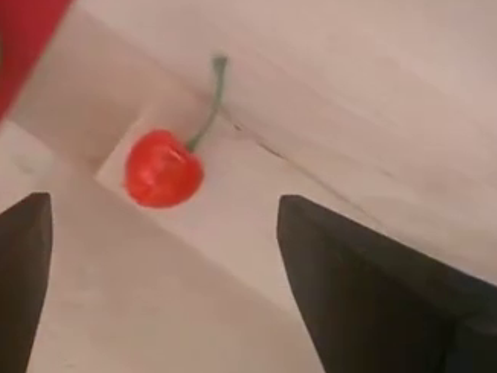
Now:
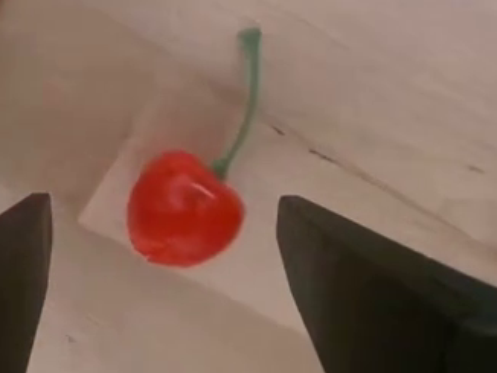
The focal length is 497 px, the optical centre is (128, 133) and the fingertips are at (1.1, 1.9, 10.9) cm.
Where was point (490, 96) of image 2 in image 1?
[397, 120]
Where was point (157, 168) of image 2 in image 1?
[148, 139]
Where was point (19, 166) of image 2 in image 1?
[59, 132]
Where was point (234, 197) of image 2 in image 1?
[197, 163]
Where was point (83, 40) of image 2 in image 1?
[109, 53]
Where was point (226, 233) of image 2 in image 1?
[189, 189]
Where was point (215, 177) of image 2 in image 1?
[187, 149]
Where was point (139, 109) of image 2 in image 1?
[141, 102]
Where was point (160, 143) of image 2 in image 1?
[153, 125]
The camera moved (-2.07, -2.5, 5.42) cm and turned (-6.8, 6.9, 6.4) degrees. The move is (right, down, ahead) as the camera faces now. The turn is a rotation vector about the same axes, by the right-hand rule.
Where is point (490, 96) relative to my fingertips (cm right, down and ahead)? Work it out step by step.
Match in image 1: (397, 120)
Lens distortion: small
With the camera's turn undone = (397, 120) rotated by (6.8, -6.9, -6.4) degrees = (321, 37)
Disparity in x = 321 - 490 = -169 px
Pixels from centre = 321 - 128 = 193 px
Depth = (focal length * move right - pixels from centre * move ahead) / disparity = (497 * (-2.07) - 193 * 5.42) / (-169) = (-1028.79 - 1046.06) / (-169) = -2074.85 / (-169) = 12.3 cm
Right of the camera = (x - centre x) * depth / focal length = (490 - 128) * 12.3 / 497 = 9.0 cm
Down from the camera = (y - centre y) * depth / focal length = (96 - 133) * 12.3 / 497 = -0.9 cm
From the fingertips = (right, down, depth) - fingertips = (9.0, -0.9, 12.3) - (1.1, 1.9, 10.9) = (7.9, -2.8, 1.4) cm
Between the fingers? no
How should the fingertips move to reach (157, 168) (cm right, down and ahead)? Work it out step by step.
Match in image 1: (148, 139)
Lens distortion: small
With the camera's turn undone = (148, 139) rotated by (6.8, -6.9, -6.4) degrees = (85, 81)
Disparity in y = 81 - 168 = -87 px
Pixels from centre = 81 - 133 = -52 px
Depth = (focal length * move down - pixels from centre * move ahead) / disparity = (497 * (-2.5) - (-52) * 5.42) / (-87) = (-1242.5 - (-281.84)) / (-87) = -960.66 / (-87) = 11.0 cm
Right of the camera = (x - centre x) * depth / focal length = (157 - 128) * 11.0 / 497 = 0.6 cm
Down from the camera = (y - centre y) * depth / focal length = (168 - 133) * 11.0 / 497 = 0.8 cm
From the fingertips = (right, down, depth) - fingertips = (0.6, 0.8, 11.0) - (1.1, 1.9, 10.9) = (-0.5, -1.1, 0.1) cm
Between the fingers? yes
